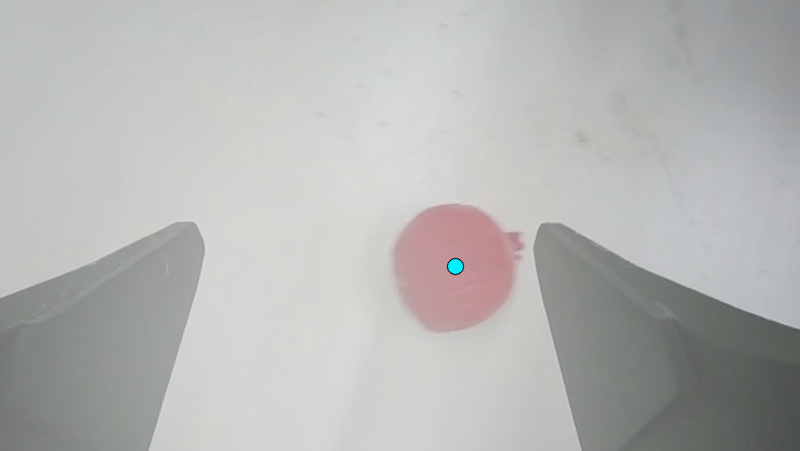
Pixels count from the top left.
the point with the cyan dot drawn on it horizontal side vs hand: Right.
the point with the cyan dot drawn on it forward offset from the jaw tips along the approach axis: 2.5in.
